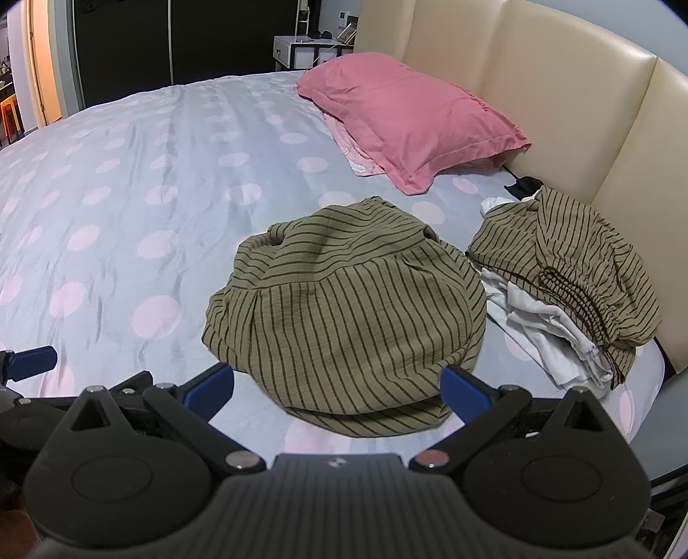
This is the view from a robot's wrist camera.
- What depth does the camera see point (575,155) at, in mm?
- about 420 millimeters
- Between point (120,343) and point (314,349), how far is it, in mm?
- about 246 millimeters
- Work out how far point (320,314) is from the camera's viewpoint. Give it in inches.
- about 11.6 inches
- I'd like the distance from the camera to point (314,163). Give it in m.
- about 0.544 meters
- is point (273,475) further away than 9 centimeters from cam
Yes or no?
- no
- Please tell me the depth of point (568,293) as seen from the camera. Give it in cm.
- about 29.1 centimeters
